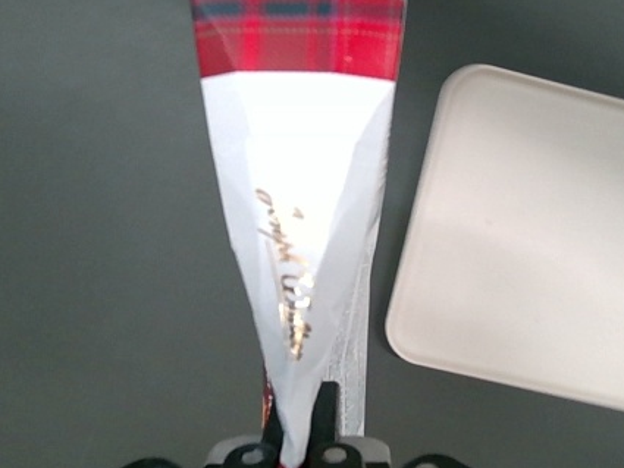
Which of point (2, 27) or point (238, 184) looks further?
point (2, 27)

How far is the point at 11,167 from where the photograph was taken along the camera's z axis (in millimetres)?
502

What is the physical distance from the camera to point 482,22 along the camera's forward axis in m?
0.48

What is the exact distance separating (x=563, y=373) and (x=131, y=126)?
1.451 feet

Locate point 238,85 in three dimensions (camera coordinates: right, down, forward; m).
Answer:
(-0.016, -0.032, 0.122)

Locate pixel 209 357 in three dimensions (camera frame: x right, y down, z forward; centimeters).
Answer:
(-9.1, 11.0, 51.7)

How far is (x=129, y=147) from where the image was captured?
49.8 centimetres

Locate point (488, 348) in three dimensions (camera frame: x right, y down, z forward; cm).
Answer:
(15.9, 10.3, 50.7)

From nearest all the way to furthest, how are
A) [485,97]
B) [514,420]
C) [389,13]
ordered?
[389,13] → [485,97] → [514,420]

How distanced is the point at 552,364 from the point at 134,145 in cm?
42.0

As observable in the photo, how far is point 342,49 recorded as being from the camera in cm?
12.0

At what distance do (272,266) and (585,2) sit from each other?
475 mm

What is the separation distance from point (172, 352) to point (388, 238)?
21.8 cm

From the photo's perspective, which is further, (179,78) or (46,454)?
(46,454)

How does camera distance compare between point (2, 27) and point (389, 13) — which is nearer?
point (389, 13)

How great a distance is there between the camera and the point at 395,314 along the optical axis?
0.50 m

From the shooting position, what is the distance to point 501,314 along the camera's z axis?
50.3 cm

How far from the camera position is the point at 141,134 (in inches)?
19.53

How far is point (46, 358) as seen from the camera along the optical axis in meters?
0.52

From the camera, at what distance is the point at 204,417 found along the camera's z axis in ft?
1.72

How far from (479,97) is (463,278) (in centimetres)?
15.8

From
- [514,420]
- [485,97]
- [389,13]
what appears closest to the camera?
[389,13]

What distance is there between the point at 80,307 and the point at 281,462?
1.454 ft
